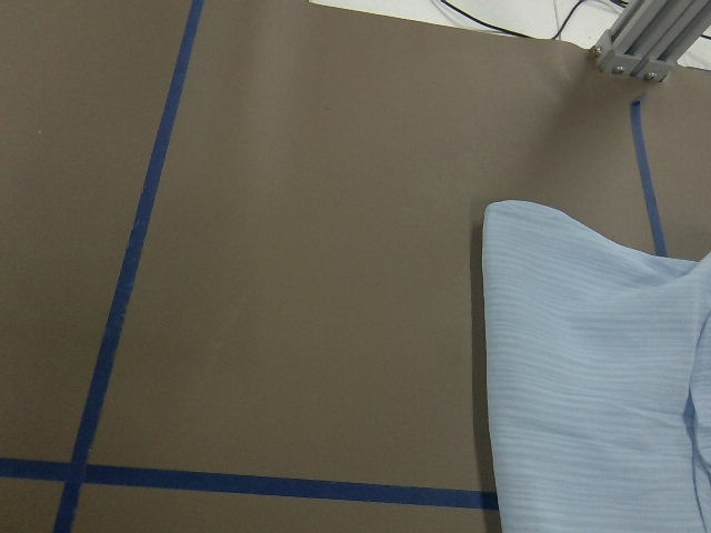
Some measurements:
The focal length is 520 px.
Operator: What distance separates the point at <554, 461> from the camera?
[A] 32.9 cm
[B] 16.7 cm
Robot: [A] 32.9 cm
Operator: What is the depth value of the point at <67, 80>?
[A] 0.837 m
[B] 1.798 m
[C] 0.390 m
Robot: [C] 0.390 m
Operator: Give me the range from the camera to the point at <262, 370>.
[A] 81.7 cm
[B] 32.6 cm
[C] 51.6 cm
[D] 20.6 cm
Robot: [B] 32.6 cm
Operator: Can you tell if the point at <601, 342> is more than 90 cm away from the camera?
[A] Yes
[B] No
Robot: [B] No
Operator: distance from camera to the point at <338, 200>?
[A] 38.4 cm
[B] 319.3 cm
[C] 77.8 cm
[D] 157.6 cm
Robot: [A] 38.4 cm
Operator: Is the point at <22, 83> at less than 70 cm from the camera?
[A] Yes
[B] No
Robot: [A] Yes
